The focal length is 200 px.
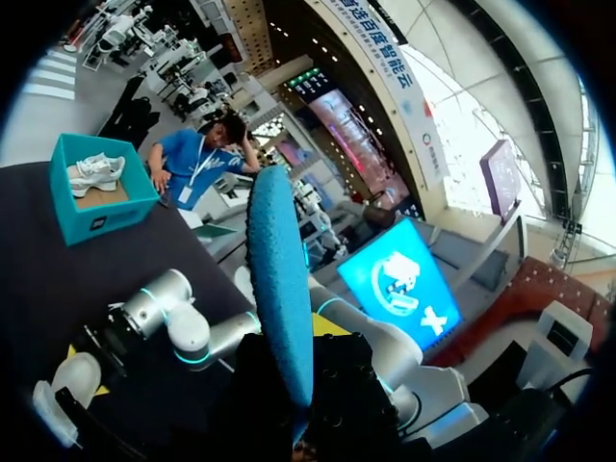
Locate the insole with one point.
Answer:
[279,289]

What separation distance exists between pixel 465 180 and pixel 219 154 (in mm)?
6152

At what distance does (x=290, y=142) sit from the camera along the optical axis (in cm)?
565.5

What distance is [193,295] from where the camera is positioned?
0.663 meters

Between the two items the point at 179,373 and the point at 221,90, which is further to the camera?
the point at 221,90

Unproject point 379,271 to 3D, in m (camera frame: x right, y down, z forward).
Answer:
(0.524, 0.258, 1.374)

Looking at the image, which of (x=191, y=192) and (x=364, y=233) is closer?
(x=191, y=192)

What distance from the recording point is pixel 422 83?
12.405 ft

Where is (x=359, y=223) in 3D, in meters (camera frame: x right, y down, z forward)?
(1.557, -0.350, 5.817)

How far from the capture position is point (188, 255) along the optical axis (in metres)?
0.775

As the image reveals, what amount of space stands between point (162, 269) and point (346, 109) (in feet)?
21.087

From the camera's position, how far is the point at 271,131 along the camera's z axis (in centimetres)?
560.0

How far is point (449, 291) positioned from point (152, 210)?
1947mm

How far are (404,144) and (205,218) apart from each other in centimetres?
517.9

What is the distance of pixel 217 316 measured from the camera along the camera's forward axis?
0.709 meters

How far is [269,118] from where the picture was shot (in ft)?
18.139

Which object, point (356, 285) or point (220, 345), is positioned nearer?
point (220, 345)

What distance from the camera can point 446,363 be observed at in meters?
1.552
